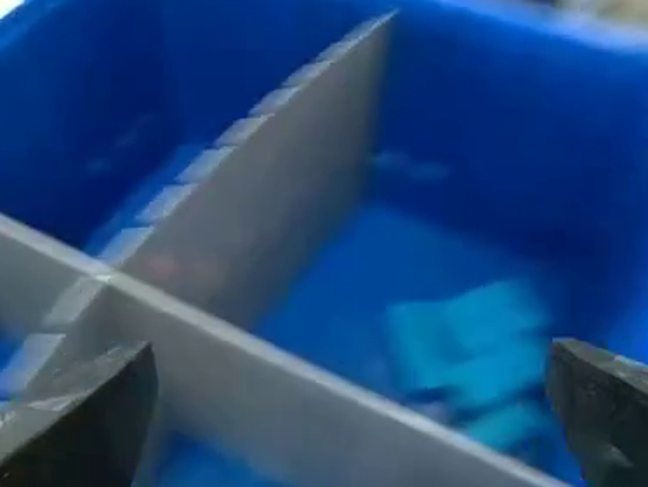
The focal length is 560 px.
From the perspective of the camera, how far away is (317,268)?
1.567 ft

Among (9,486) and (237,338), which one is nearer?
(9,486)

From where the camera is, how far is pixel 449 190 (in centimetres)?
47.3

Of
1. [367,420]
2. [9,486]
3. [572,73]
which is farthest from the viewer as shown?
[572,73]

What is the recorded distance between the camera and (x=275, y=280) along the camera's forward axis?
0.43m

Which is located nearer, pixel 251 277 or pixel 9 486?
pixel 9 486

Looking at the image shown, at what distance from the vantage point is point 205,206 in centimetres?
30.4

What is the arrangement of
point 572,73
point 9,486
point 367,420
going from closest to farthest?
point 9,486 → point 367,420 → point 572,73

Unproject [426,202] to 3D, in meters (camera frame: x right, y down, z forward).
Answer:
(0.088, -0.035, 0.493)

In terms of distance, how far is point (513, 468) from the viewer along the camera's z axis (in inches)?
8.05

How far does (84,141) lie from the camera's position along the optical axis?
45.4 cm

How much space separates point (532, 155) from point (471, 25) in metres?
0.10

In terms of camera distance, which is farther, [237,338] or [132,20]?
[132,20]

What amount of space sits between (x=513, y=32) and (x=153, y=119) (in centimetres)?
32.0

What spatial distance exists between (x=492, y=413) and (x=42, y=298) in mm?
282

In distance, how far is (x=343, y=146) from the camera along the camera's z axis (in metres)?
0.43

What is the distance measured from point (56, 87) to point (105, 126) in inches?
2.33

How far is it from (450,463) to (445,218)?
29.9cm

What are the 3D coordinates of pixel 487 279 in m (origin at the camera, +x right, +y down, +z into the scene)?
(0.135, 0.030, 0.470)

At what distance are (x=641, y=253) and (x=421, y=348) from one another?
152 millimetres

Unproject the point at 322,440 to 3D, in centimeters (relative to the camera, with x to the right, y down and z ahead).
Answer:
(-0.1, 9.6, 27.0)

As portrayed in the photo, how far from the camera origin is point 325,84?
1.199 feet

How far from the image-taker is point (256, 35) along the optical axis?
453mm
